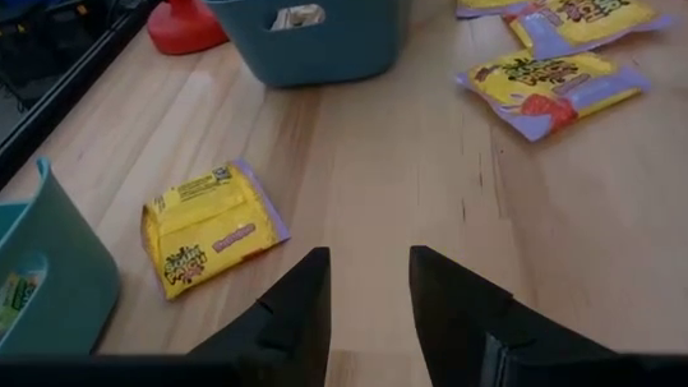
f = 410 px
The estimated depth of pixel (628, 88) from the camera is 235 millimetres.
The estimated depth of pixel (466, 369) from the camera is 72 millimetres.
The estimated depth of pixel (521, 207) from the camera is 202 millimetres.
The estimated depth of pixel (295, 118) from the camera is 298 millimetres.
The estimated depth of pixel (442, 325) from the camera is 81 millimetres.
